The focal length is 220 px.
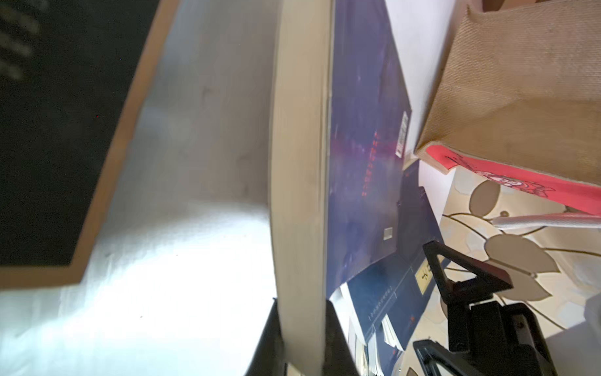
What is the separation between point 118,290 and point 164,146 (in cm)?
5.9

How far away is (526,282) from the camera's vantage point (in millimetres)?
523

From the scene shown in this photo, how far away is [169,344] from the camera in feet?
0.370

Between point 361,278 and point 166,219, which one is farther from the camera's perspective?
point 361,278

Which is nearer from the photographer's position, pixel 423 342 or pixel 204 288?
pixel 204 288

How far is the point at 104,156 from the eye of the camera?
64 millimetres

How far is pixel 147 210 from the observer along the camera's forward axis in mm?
92

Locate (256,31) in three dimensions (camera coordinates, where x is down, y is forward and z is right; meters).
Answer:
(-0.069, 0.104, -0.021)

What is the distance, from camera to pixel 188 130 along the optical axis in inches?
3.72

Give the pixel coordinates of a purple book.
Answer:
(364, 162)

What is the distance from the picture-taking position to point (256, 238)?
13.8 centimetres

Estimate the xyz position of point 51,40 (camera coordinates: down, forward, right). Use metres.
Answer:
(-0.033, 0.053, -0.059)

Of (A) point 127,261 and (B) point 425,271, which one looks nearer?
(A) point 127,261

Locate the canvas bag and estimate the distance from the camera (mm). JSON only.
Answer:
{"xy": [533, 76], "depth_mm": 247}

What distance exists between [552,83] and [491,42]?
0.258 feet

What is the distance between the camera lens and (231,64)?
3.95 inches

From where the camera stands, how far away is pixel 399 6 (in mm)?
185

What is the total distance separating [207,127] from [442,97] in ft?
1.017

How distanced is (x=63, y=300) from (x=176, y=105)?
3.08 inches
